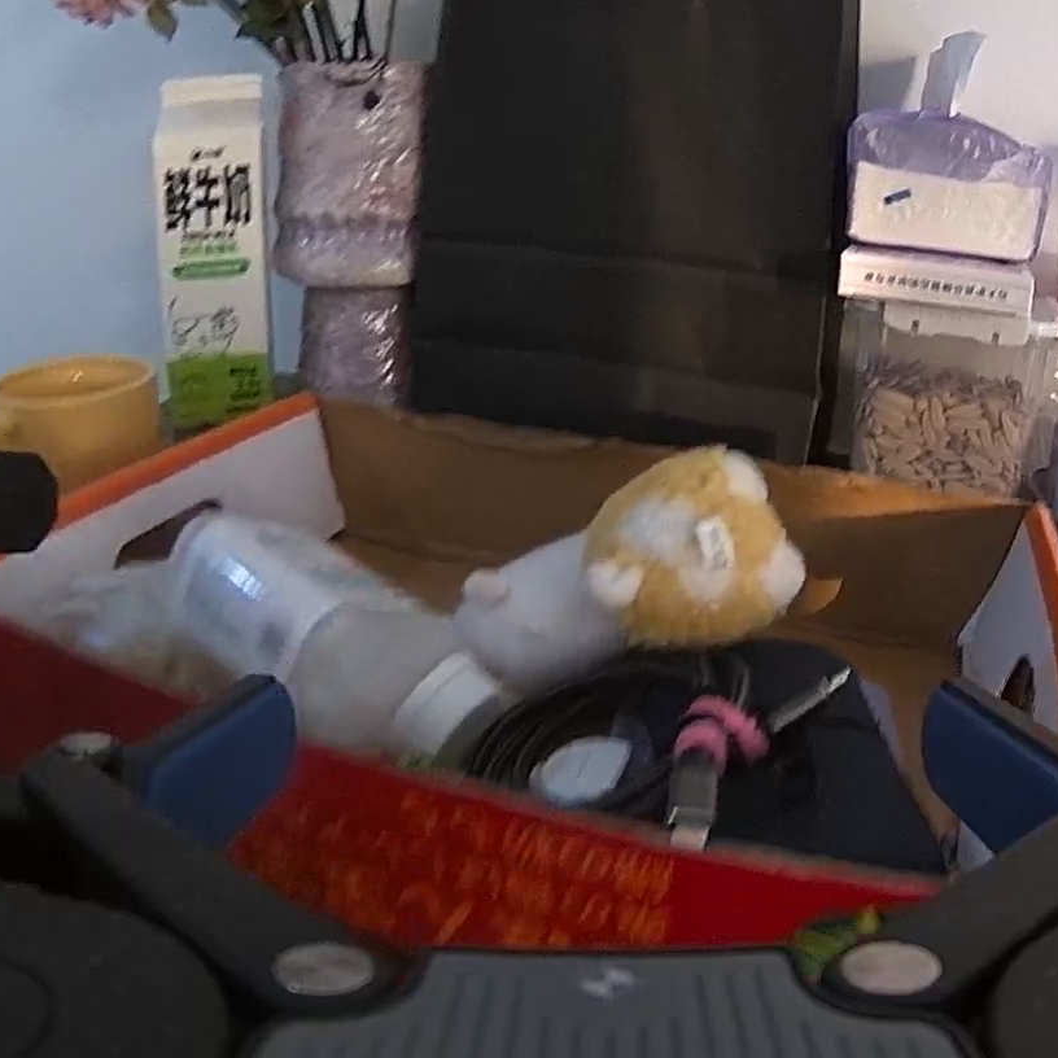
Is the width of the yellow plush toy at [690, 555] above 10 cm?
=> no
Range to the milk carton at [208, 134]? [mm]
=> 555
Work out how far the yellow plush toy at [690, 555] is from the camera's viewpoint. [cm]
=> 25.2
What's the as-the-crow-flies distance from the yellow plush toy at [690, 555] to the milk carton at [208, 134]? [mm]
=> 472
